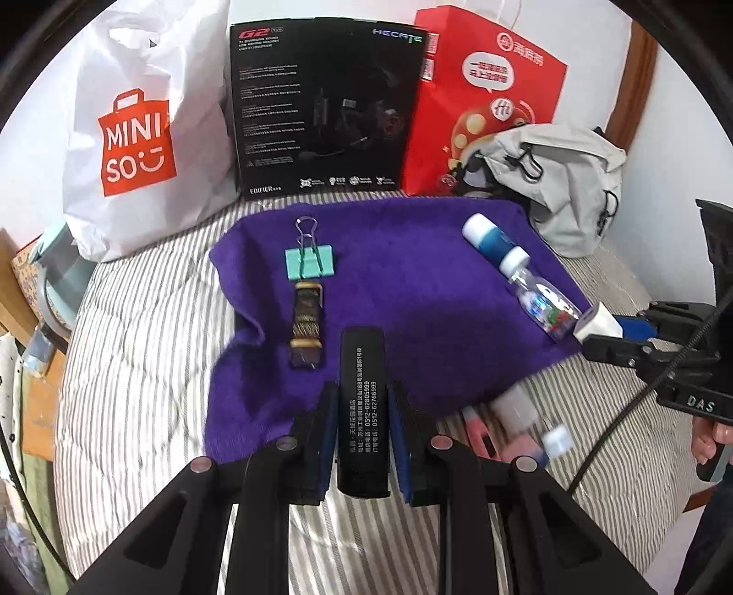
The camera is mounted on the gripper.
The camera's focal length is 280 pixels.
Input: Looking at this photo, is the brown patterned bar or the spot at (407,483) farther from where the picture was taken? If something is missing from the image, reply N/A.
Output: the brown patterned bar
